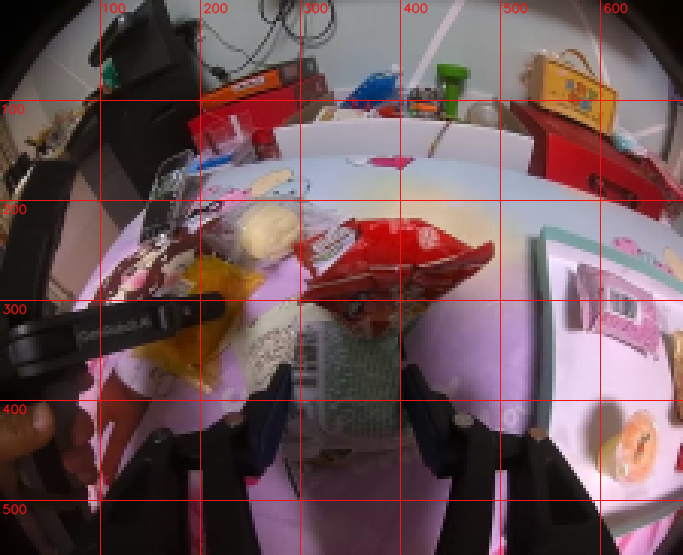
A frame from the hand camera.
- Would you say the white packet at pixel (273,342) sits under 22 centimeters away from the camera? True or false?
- true
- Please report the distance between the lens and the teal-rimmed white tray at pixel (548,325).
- 13.3 centimeters
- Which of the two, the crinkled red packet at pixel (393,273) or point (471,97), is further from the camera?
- point (471,97)
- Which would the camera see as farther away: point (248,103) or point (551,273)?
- point (248,103)
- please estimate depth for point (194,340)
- 15.7 centimeters
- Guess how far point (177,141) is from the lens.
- 46.9 centimeters
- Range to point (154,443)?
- 5.7 centimeters
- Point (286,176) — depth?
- 31.1 centimeters
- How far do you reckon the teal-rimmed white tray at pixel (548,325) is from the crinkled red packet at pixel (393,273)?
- 12.7 centimeters
